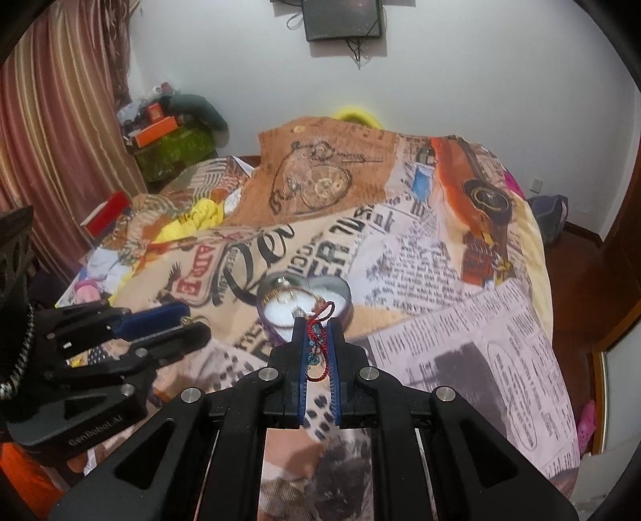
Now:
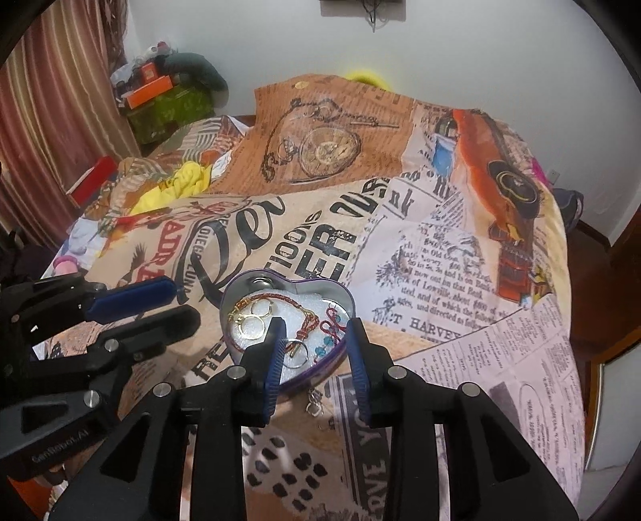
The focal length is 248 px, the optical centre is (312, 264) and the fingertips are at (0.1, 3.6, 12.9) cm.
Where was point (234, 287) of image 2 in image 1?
[262, 287]
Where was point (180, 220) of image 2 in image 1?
[210, 244]
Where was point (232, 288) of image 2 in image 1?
[261, 288]
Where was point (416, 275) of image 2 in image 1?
[395, 271]
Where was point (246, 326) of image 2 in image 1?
[275, 309]
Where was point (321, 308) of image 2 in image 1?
[327, 295]
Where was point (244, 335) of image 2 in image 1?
[274, 317]
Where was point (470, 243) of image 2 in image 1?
[438, 246]
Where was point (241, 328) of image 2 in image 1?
[271, 311]
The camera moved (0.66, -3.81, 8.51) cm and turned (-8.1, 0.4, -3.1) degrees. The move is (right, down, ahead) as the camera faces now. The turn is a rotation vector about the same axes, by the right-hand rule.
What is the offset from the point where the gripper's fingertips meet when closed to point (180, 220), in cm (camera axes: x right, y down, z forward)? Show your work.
Same point in image 1: (210, 244)
Lens distortion: too large to triangulate
Estimated depth ≈ 29.0 cm
Right of the camera ≈ -17.3 cm
Down from the camera ≈ -5.9 cm
From the fingertips = (right, down, depth) − fingertips = (-17.3, -5.9, 29.0) − (0.1, 3.6, 12.9) = (-17.4, -9.5, 16.1) cm
Between the fingers? no
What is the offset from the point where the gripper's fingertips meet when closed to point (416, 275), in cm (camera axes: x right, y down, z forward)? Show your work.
Same point in image 1: (395, 271)
Lens distortion: small
With the camera's turn undone = (395, 271) rotated by (8.1, -0.4, 3.1) degrees = (394, 240)
Parallax in y = 240 − 275 = -35 px
Pixels from centre = 240 − 264 = -24 px
Depth = (focal length × move down − pixels from centre × move ahead) ÷ parallax = (248 × (-3.81) − (-24) × 8.51) ÷ (-35) = (-944.88 − (-204.24)) ÷ (-35) = -740.64 ÷ (-35) = 21.2 cm
Right of the camera ≈ 9.5 cm
Down from the camera ≈ 0.9 cm
From the fingertips = (right, down, depth) − fingertips = (9.5, 0.9, 21.2) − (0.1, 3.6, 12.9) = (9.4, -2.7, 8.3) cm
Between the fingers? no
